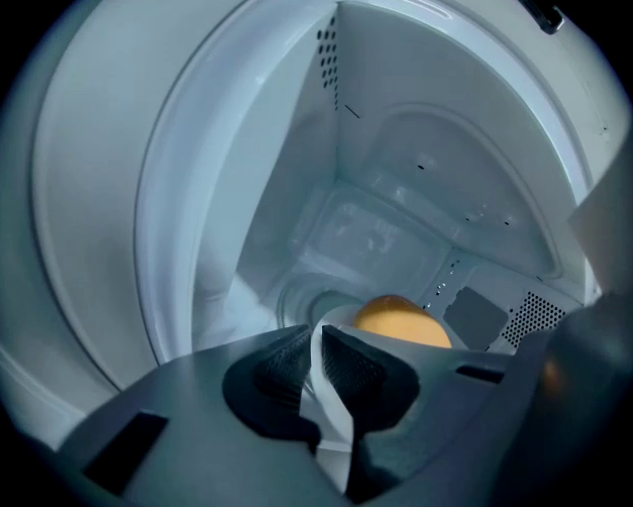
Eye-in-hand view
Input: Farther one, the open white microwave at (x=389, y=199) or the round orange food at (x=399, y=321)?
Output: The open white microwave.
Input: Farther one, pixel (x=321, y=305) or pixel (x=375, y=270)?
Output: Pixel (x=375, y=270).
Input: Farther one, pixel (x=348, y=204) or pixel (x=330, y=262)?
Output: Pixel (x=330, y=262).
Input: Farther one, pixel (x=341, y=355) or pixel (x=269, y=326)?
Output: Pixel (x=269, y=326).
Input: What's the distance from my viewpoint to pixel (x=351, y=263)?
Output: 11.8 inches.
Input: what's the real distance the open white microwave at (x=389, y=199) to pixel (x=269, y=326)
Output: 9.9 inches.
